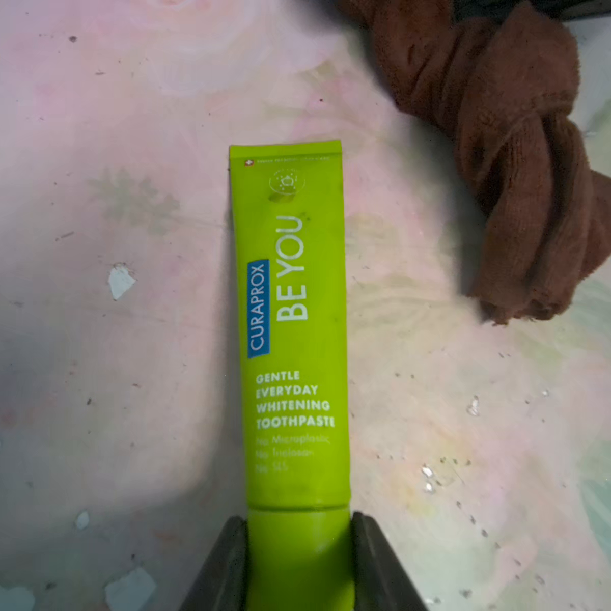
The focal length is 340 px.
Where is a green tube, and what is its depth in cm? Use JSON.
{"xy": [287, 179], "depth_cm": 12.4}
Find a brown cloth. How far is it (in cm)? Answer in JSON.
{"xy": [488, 79], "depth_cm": 12.5}
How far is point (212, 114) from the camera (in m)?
0.143
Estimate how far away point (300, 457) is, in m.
0.093
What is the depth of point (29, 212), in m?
0.124
